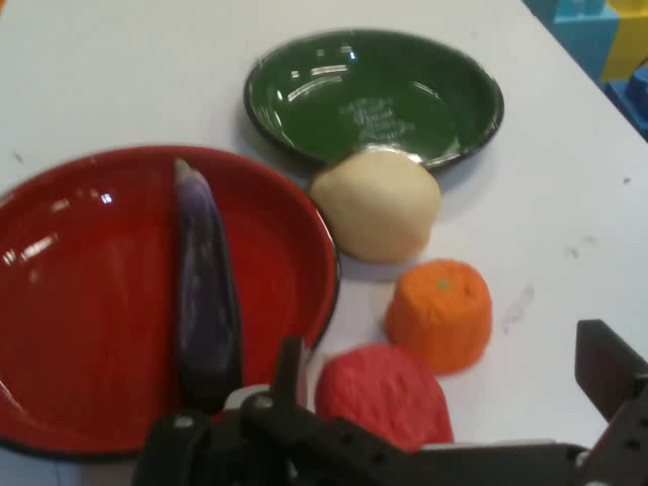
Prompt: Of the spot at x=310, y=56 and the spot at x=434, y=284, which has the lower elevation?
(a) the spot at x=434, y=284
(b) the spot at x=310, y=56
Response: b

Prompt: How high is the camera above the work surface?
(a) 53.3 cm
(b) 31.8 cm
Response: b

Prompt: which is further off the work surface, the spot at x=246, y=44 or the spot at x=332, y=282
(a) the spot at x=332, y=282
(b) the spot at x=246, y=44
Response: a

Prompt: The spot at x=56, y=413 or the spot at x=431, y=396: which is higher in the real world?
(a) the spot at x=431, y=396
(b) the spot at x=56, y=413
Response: a

